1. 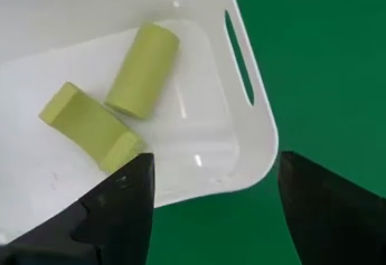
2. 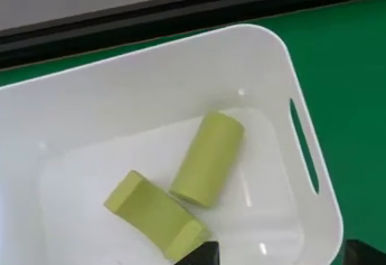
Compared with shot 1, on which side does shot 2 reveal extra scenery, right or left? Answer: Left
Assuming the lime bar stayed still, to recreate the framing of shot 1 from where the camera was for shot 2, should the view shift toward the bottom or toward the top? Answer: Toward the bottom
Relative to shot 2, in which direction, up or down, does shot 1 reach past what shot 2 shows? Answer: Down
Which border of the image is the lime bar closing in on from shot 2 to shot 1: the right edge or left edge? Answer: Left edge
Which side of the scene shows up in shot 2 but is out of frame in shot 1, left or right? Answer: Left
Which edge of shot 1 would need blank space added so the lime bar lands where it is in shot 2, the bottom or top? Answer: Top
